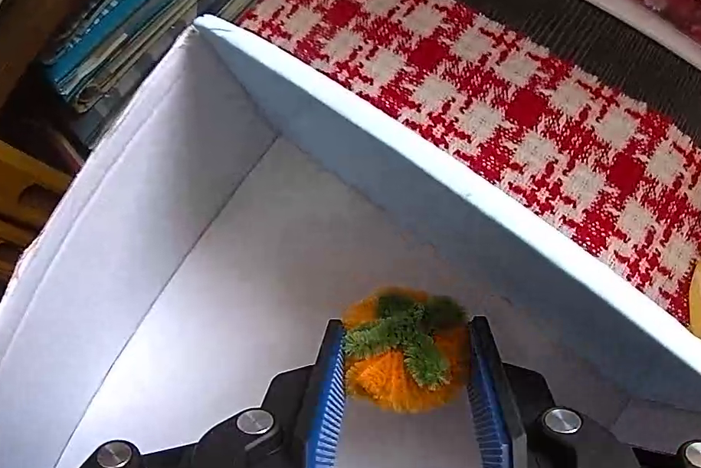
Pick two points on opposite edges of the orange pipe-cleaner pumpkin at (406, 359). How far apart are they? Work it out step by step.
True span ~ 3.2 cm
Endpoints: (404, 288), (409, 413)
Span in pixels = sqrt((409 - 404)**2 + (413 - 288)**2) = 125 px
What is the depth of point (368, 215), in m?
0.154
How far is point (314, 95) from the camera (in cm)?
9.2
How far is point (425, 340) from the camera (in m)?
0.107
